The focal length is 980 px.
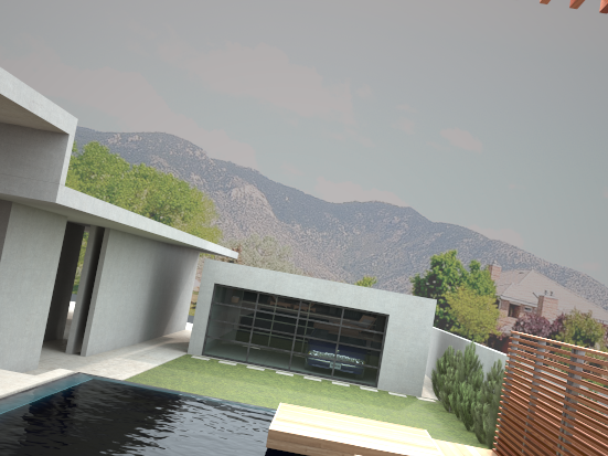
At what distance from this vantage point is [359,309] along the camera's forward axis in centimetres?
2831

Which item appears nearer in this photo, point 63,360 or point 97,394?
point 97,394

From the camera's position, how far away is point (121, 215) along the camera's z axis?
54.8 ft

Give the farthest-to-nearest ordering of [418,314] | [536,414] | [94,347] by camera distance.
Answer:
[418,314], [94,347], [536,414]

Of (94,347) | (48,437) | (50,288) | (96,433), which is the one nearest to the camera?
(48,437)

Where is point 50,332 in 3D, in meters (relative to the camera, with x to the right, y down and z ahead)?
(-6.37, 2.62, 24.44)

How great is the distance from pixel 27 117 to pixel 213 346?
1734cm

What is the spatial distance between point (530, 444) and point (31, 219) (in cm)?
912

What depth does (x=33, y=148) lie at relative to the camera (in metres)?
12.7

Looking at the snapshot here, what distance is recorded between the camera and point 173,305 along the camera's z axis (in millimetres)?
33938

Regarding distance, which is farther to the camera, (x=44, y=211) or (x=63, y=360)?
(x=63, y=360)

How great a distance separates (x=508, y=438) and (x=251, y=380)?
36.7 ft

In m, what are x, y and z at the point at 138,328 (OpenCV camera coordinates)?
(-4.78, 2.89, 28.17)

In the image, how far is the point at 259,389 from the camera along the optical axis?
2241 centimetres

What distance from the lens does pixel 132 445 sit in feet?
32.3

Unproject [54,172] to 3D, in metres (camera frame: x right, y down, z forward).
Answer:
(-3.28, -0.73, 12.72)

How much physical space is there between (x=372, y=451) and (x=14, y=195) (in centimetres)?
577

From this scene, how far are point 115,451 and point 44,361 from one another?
1115cm

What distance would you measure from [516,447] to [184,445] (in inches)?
188

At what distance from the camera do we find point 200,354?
28.2 m

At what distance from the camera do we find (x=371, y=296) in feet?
92.6

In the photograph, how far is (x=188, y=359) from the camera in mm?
26579

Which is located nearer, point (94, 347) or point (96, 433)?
point (96, 433)
